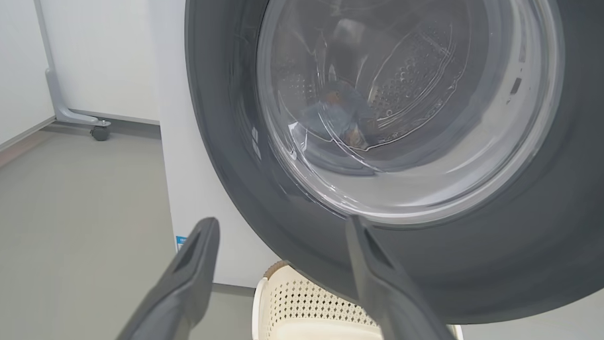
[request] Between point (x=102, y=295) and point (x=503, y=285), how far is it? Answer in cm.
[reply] 62.5 cm
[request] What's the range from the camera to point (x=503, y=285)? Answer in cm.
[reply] 32.4 cm
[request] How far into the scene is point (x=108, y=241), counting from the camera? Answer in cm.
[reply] 67.1 cm
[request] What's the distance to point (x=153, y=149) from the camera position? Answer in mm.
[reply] 974 mm
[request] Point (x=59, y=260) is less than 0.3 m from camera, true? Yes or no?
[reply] No
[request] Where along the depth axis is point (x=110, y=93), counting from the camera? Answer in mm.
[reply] 967 mm
